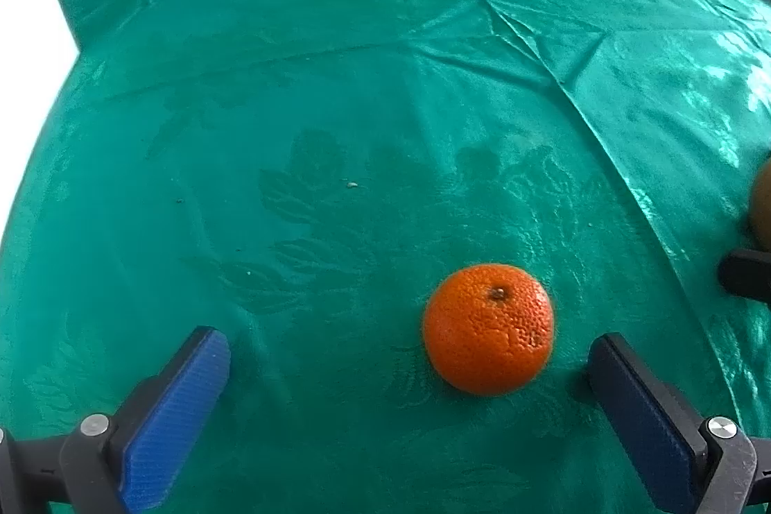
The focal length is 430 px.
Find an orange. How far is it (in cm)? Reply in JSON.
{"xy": [487, 329], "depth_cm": 9.2}
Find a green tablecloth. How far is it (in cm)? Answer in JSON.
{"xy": [344, 86], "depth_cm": 18.1}
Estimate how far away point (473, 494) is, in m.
0.09
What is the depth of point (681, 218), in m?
0.14
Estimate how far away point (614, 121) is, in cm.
17.3
